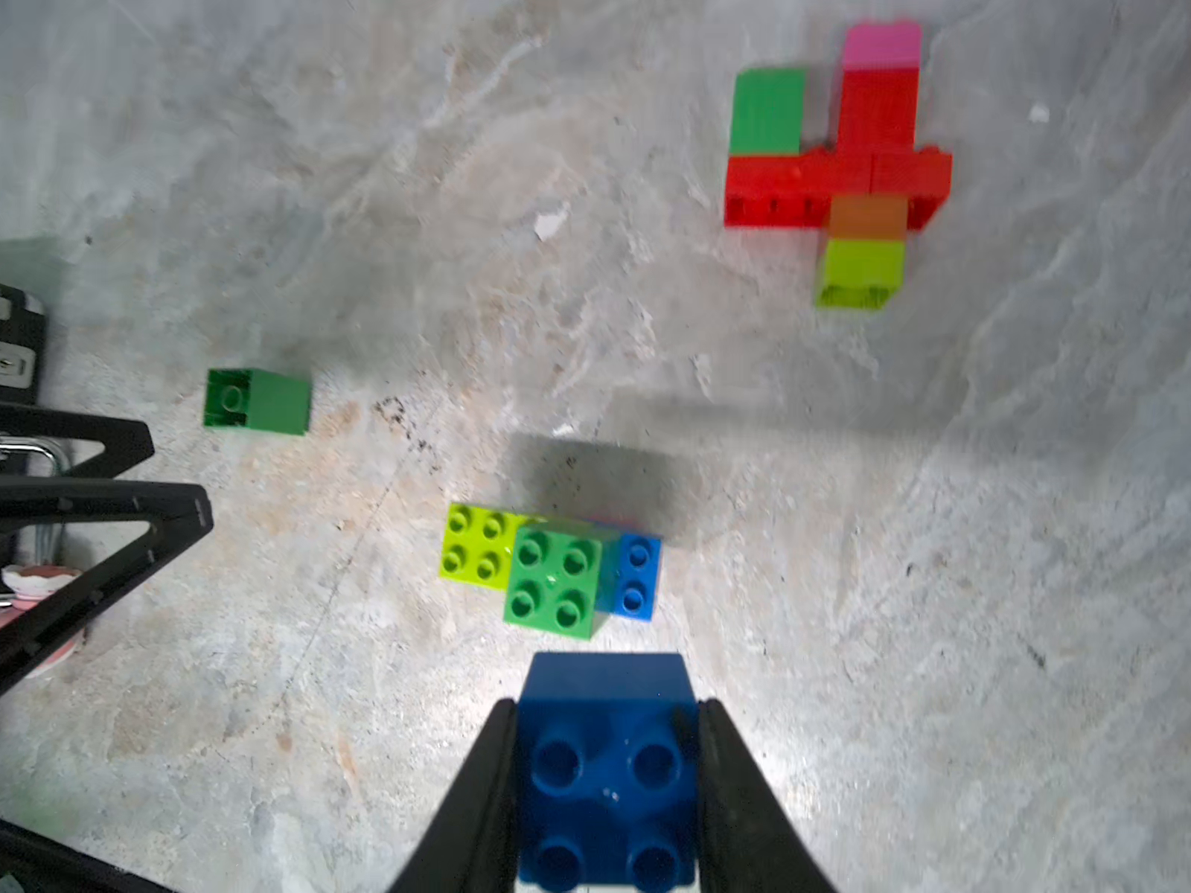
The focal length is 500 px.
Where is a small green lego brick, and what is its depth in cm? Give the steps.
Location: (264, 401)
Edges: (255, 429), (260, 370)
Span in the image = sqrt((260 - 255)^2 + (429 - 370)^2) = 59 px
Physical span ≈ 3.1 cm
Depth = focal length * physical span / span in the image = 500 * 3.1 / 59 = 26.3 cm
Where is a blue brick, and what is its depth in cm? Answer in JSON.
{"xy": [626, 600], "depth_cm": 21.0}
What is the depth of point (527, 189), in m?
0.299
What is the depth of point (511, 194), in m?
0.301
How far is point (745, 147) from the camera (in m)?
0.245
